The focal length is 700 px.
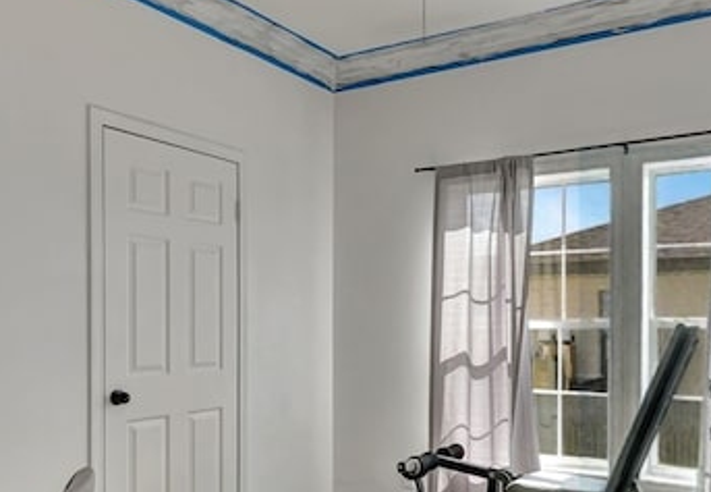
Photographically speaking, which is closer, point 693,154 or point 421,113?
point 693,154

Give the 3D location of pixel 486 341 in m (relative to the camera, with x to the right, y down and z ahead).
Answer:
(0.70, 0.51, 3.71)

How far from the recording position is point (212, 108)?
3623 millimetres

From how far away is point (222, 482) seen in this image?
3504 millimetres

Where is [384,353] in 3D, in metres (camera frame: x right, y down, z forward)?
(0.17, 0.65, 4.17)

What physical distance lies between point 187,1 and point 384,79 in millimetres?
1332

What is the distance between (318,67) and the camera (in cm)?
430

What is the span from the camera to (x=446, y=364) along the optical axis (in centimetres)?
381

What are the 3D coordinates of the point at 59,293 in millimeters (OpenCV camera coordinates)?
(-1187, 197, 2809)

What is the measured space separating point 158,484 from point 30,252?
4.00 feet

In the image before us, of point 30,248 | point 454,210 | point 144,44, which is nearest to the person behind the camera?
point 30,248

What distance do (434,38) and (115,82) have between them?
1.81m

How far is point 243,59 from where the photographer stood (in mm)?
3832

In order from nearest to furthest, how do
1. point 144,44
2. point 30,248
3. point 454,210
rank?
point 30,248
point 144,44
point 454,210

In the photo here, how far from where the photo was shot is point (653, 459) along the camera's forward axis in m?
3.38

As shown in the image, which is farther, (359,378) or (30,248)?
(359,378)

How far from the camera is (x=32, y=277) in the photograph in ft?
8.92

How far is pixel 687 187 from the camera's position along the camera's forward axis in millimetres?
3402

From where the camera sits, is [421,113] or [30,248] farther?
[421,113]

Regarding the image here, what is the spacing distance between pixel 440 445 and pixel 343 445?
2.45 feet

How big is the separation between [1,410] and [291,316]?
1780mm

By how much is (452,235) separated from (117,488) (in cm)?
213

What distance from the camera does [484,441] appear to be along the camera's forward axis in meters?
3.65
